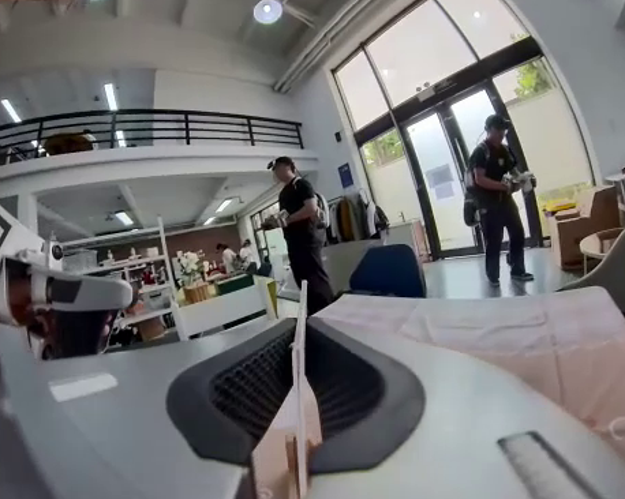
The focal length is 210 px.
- Is point (x=351, y=30) further back in the scene than point (x=119, y=182)?
- Yes.
- From the camera, how far is point (x=264, y=87)? In feet, please.
- Around 13.5 ft.
- Tell me the distance from the viewpoint to point (x=303, y=162). In feet, please.
- Roughly 13.8 ft.
- What's the range from the camera to point (x=429, y=134)? In feet, please.
- Maybe 9.3 ft.
- For this image, determine the depth of point (x=438, y=59). In feet, please.
- Estimated at 7.2 ft.
- Work out how far point (x=264, y=87) is from point (x=438, y=59). In feet, please.
- Close to 13.0 ft.
- Please give distance of point (x=351, y=30) from point (x=119, y=182). In feet, please.
- Looks like 16.6 ft.
